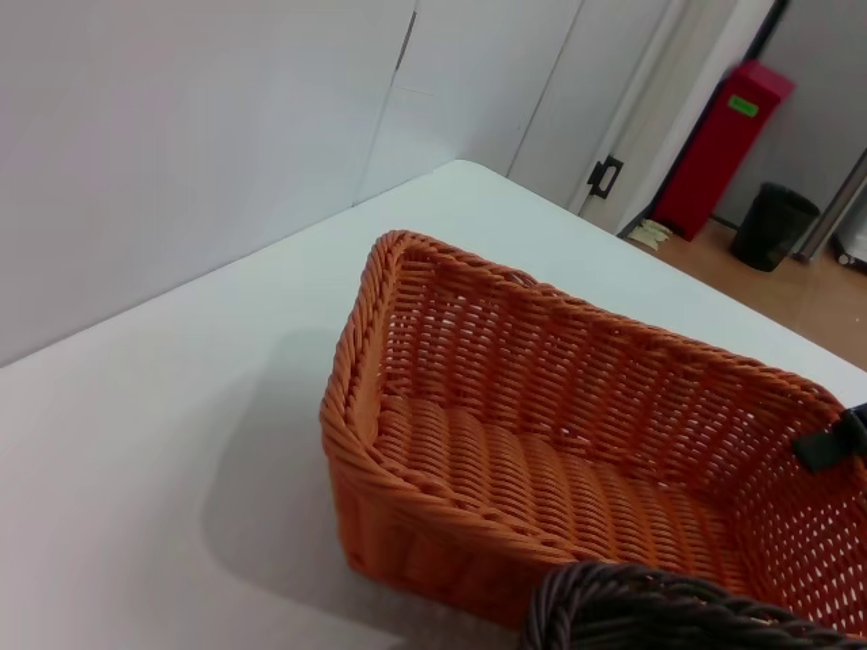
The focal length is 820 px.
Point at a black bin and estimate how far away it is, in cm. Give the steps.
Position in the image: (772, 224)
Edges: (754, 269), (794, 192)
Span in pixels = √((794 - 754)² + (269 - 192)²) = 87 px
Real span ≈ 33.6 cm
Distance from the camera = focal length × real span / span in pixels = 820 × 33.6 / 87 = 316.7 cm
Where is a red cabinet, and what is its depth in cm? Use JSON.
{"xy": [725, 144], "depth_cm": 319.5}
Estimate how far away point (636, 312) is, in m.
0.690
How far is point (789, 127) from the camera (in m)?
3.331
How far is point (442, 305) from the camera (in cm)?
46.5
